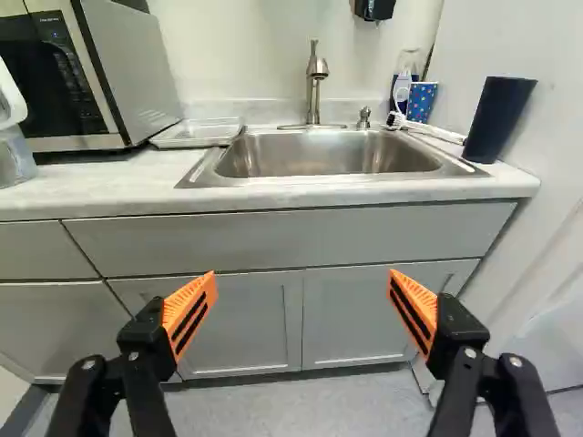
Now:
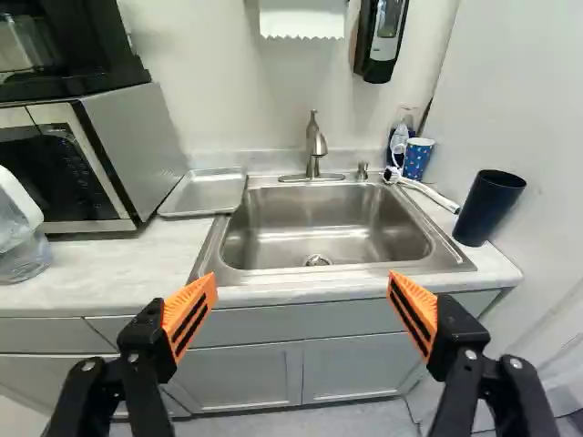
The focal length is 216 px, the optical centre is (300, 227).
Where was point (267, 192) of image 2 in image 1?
[265, 138]
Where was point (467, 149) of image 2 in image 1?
[473, 75]
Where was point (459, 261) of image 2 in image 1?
[472, 171]
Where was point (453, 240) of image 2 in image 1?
[463, 159]
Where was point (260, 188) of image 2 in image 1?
[259, 135]
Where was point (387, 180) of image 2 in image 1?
[391, 126]
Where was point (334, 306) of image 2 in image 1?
[337, 216]
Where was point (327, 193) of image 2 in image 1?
[328, 140]
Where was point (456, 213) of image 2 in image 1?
[464, 143]
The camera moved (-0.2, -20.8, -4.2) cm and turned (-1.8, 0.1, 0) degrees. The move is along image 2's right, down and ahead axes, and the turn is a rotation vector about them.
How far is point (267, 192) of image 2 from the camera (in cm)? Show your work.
In image 1: (265, 138)
Lens distortion: small
Corrected for the turn = (265, 138) rotated by (1.8, -0.1, 0) degrees = (264, 130)
Disparity in y = 130 - 192 = -62 px
Pixels from centre = 130 - 227 = -97 px
Depth = (focal length · move down - pixels from centre · move ahead) / disparity = (216 · (-20.8) - (-97) · (-4.2)) / (-62) = (-4492.8 - 407.4) / (-62) = -4900.2 / (-62) = 79.0 cm
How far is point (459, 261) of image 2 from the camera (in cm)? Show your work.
In image 1: (472, 171)
Lens distortion: small
Corrected for the turn = (472, 171) rotated by (1.8, -0.1, 0) degrees = (473, 164)
Disparity in y = 164 - 261 = -97 px
Pixels from centre = 164 - 227 = -63 px
Depth = (focal length · move down - pixels from centre · move ahead) / disparity = (216 · (-20.8) - (-63) · (-4.2)) / (-97) = (-4492.8 - 264.6) / (-97) = -4757.4 / (-97) = 49.0 cm
